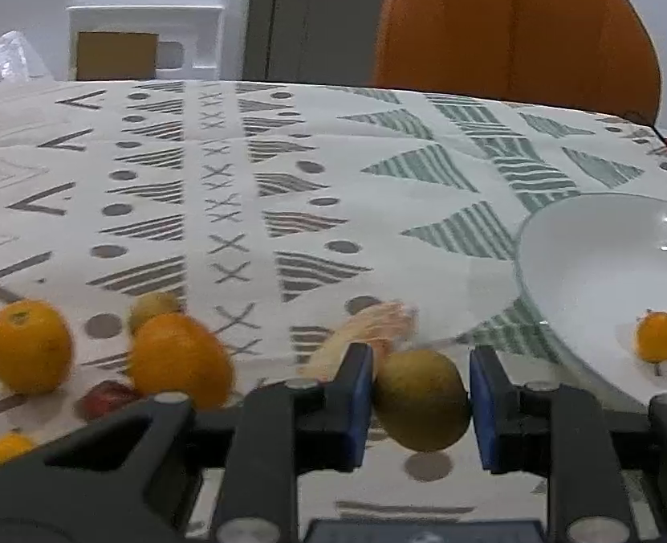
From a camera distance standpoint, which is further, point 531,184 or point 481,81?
point 481,81

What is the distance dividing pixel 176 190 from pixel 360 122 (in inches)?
6.85

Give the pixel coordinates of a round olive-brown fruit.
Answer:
(422,399)

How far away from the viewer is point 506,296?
12.08 inches

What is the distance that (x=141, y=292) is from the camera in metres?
0.279

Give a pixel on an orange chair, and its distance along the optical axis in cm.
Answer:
[515,25], 80.1 cm

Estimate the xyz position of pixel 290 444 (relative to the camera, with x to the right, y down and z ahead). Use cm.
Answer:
(-0.7, 2.5, 8.5)

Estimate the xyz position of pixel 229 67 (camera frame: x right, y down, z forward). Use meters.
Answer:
(-0.318, -0.592, 1.677)

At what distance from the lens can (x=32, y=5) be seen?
146.7 cm

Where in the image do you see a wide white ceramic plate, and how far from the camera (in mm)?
(599,243), 326 mm

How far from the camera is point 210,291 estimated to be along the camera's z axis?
0.287 m

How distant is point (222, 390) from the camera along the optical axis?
22.1 cm

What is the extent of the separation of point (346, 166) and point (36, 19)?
1554mm

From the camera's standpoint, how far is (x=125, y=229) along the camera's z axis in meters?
0.315

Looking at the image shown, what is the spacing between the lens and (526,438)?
0.316 ft

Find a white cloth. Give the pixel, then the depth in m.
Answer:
[285,197], 0.365 m

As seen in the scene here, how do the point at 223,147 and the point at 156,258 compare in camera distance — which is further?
the point at 223,147

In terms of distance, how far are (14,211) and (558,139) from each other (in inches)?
17.09

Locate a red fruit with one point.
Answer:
(104,399)

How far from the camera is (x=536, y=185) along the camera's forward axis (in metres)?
0.416

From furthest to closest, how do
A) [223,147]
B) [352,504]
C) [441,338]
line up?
[223,147] > [441,338] > [352,504]

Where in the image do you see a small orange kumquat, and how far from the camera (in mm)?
(659, 336), 259 mm

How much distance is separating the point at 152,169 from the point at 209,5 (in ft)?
4.564
